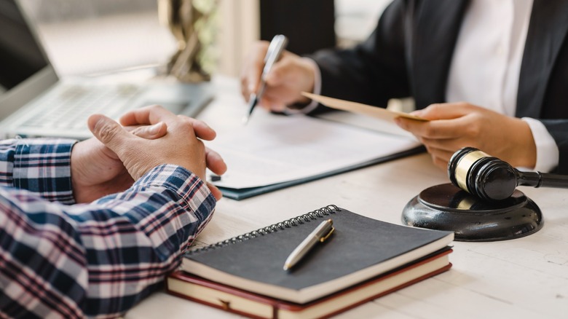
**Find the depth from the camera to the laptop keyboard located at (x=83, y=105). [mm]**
1322 mm

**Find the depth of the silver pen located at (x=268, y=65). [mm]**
1311 mm

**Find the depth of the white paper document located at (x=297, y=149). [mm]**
1179 mm

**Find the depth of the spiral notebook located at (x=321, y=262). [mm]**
832 mm

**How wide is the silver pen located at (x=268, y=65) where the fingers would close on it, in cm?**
0.9 cm

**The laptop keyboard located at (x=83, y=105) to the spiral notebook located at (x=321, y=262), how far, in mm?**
596 mm

